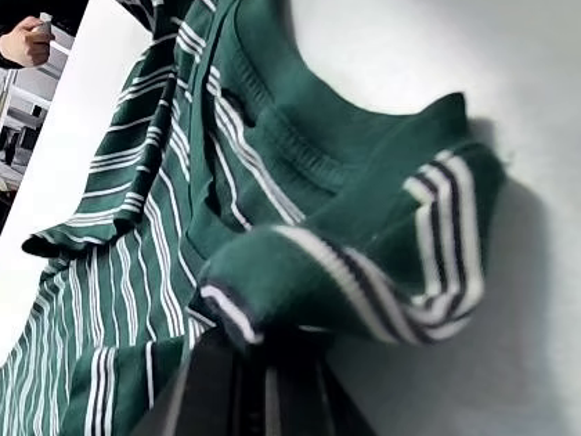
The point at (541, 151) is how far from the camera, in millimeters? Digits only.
100
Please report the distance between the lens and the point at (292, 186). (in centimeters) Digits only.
12.8
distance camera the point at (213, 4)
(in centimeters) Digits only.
23.4
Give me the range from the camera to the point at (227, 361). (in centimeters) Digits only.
6.7
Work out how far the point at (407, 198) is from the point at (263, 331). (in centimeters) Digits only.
4.0
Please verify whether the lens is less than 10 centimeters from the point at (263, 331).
yes
